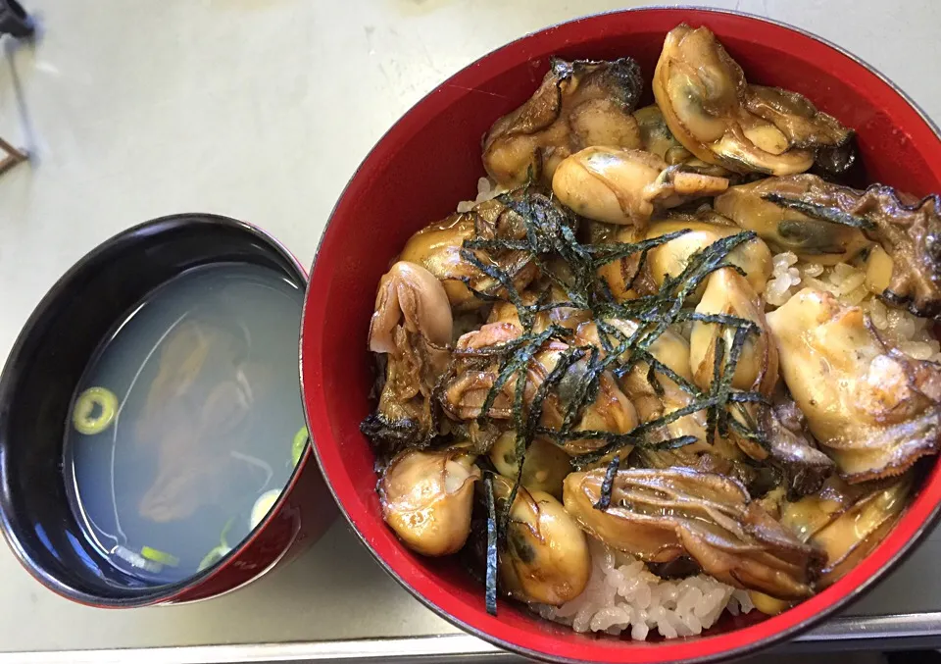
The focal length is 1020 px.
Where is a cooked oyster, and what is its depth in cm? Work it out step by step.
Position in the image: (695, 527)
Edge pixels: (566, 482), (817, 570)
Size in pixels = √((817 - 566)² + (570 - 482)²) = 266 px
Actual size ≈ 6.0 cm
Distance = focal length · actual size / size in pixels = 1020 · 6.0 / 266 = 23.0 cm
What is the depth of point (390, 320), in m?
0.27
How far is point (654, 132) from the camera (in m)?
0.28
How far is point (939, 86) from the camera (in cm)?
32.4
